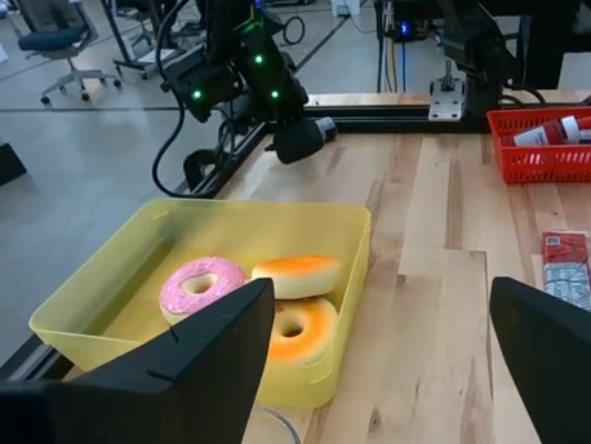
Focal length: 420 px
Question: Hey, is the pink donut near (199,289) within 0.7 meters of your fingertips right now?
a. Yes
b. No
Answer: a

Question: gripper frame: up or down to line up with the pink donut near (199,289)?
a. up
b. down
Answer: b

